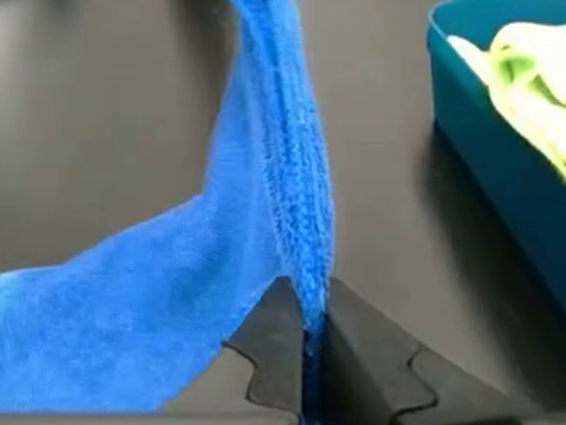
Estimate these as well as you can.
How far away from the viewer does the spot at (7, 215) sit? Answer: 13.1 inches
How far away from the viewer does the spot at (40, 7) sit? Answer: 19.5 inches
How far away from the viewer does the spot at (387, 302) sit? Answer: 10.6 inches
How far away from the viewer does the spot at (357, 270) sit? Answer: 11.1 inches
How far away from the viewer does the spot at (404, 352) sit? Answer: 2.9 inches
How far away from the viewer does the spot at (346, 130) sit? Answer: 13.7 inches
